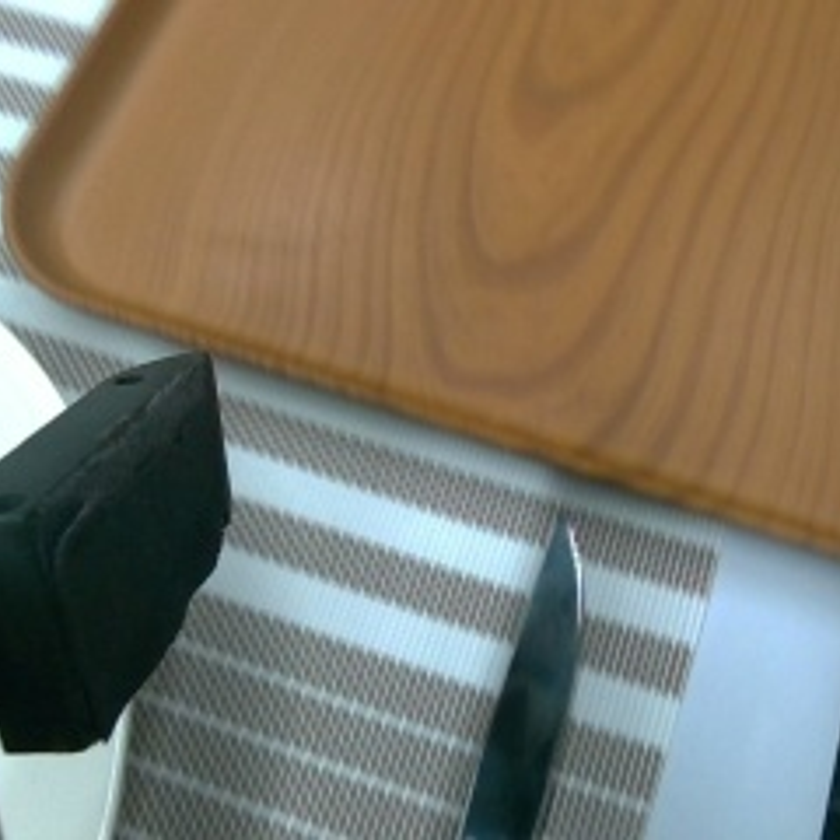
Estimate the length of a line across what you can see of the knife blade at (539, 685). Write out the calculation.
Physical span ≈ 1.5 cm
Endpoints: (506, 676), (573, 695)
Span in pixels = √((573 − 506)² + (695 − 676)²) = 70 px
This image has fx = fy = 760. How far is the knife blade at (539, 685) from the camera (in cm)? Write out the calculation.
Depth = focal length × physical span / span in pixels = 760 × 1.5 / 70 = 16.3 cm
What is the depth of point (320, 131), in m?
0.206
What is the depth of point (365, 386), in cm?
18.0
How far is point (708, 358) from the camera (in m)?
0.185
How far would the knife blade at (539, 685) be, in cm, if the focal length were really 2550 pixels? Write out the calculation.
Depth = focal length × physical span / span in pixels = 2550 × 1.5 / 70 = 54.6 cm
